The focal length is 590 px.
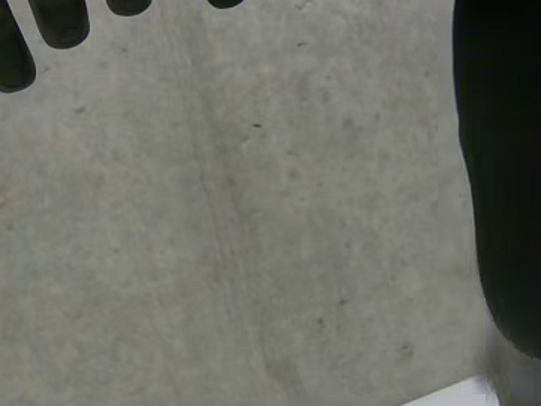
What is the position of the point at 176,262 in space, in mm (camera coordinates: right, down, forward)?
(-118, 75, 729)

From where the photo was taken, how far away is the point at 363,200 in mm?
814

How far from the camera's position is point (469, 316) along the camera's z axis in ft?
2.845

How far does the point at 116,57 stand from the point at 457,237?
53.2cm

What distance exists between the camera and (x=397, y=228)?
0.830 meters

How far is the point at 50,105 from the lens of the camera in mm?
686

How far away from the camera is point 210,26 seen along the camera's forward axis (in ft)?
2.461

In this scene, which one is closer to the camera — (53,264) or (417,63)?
(53,264)

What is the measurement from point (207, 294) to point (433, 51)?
0.469 meters

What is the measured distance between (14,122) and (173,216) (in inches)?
8.46

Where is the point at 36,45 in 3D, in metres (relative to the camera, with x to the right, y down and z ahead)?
(-0.273, -0.183, 0.682)

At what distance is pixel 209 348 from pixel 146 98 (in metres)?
0.323

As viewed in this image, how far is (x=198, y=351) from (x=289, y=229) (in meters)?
0.197

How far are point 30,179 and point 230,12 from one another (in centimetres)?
32.3

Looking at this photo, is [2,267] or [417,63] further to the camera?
[417,63]

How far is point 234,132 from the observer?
757 mm

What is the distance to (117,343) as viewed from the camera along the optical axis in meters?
0.704

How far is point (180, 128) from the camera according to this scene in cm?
73.5

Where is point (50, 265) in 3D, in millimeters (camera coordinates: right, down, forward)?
(-260, 75, 681)

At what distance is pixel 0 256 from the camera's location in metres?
0.664

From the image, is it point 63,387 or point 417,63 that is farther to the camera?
point 417,63
